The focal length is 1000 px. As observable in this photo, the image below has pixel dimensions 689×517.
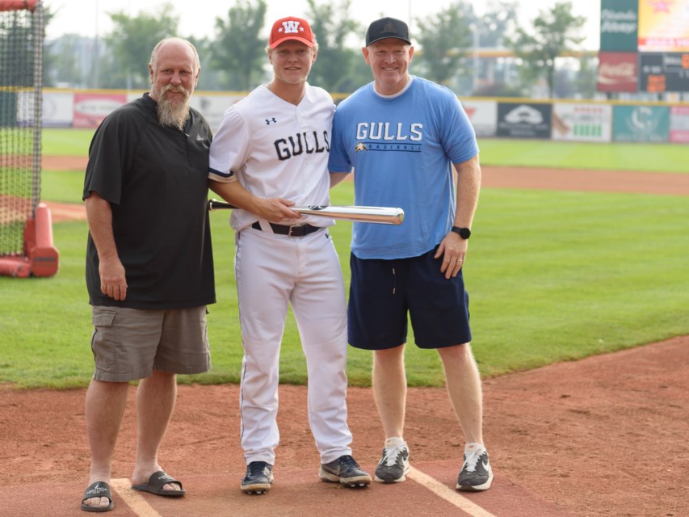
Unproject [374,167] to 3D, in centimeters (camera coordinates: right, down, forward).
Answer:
(14, -43, 472)

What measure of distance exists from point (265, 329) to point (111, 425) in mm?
813

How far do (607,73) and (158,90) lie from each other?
47.4 metres

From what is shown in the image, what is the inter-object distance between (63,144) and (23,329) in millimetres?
31023

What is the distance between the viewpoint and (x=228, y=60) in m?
62.9

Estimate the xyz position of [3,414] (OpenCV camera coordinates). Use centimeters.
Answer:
(-200, 92, 583)

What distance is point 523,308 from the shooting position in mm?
9820

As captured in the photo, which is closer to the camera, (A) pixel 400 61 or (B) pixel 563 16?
(A) pixel 400 61

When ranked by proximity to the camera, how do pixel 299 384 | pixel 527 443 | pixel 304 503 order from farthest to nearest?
1. pixel 299 384
2. pixel 527 443
3. pixel 304 503

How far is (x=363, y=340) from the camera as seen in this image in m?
4.85

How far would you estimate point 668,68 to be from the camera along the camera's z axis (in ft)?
156

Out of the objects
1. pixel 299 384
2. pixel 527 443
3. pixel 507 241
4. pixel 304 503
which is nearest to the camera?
pixel 304 503

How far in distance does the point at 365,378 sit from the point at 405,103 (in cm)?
284

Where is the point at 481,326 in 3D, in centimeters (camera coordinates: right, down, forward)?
(121, 61, 891)

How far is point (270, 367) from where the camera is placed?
4652 millimetres

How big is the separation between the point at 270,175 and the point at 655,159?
113ft

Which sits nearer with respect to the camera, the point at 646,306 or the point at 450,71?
the point at 646,306

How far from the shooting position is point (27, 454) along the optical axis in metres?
5.10

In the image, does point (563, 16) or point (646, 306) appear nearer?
point (646, 306)

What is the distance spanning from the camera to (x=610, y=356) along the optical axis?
7918mm

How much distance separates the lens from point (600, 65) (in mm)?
48816

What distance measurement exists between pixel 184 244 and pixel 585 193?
20.3 m

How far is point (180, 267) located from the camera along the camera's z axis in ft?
14.4
